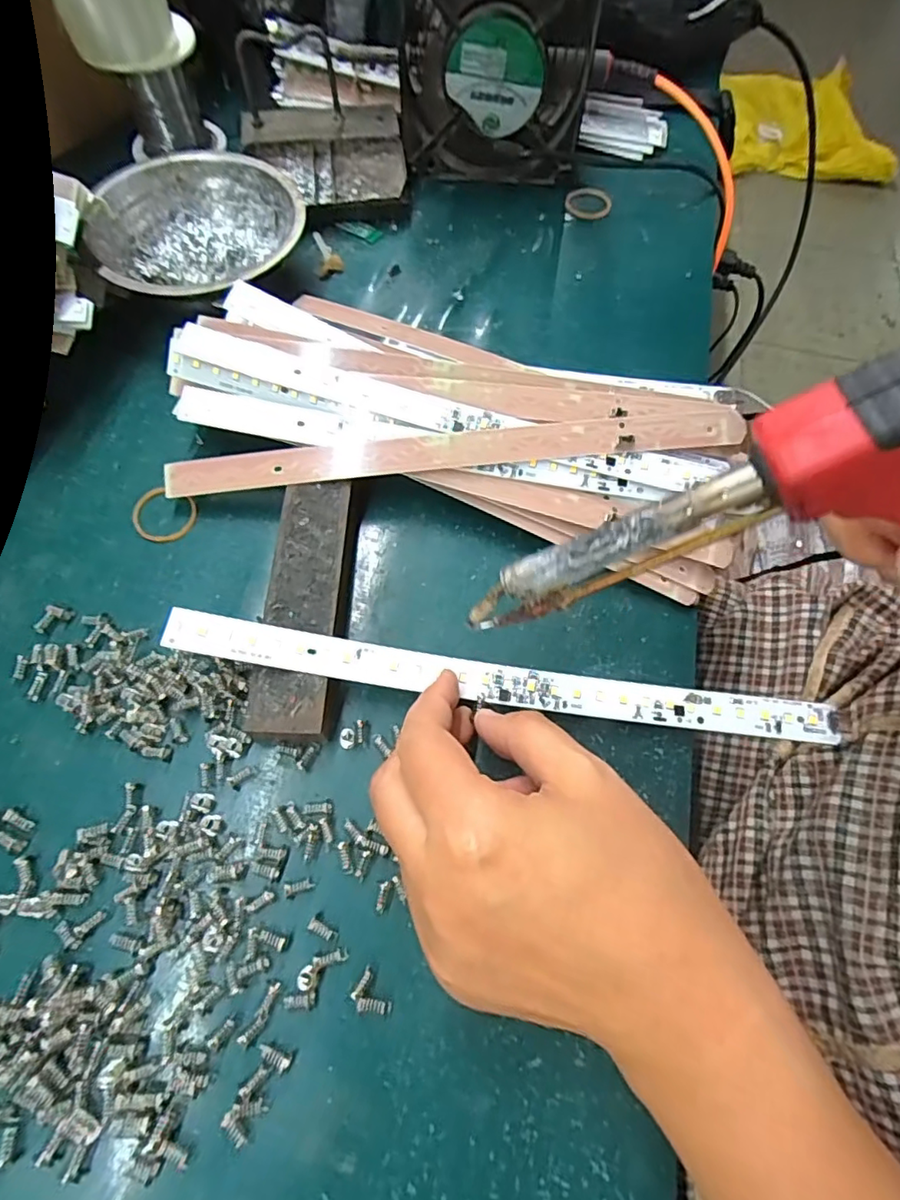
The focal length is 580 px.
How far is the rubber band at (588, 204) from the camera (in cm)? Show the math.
Endpoints: (564, 204), (612, 204)
Physical span ≈ 3.4 cm
Span in pixels = 612 − 564 = 48 px
Distance from the camera = focal length × physical span ÷ span in pixels = 580 × 3.4 ÷ 48 = 41.1 cm
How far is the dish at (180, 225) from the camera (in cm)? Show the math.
Endpoints: (84, 244), (302, 196)
Physical span ≈ 13.9 cm
Span in pixels = √((302 − 84)² + (244 − 196)²) = 223 px
Distance from the camera = focal length × physical span ÷ span in pixels = 580 × 13.9 ÷ 223 = 36.2 cm
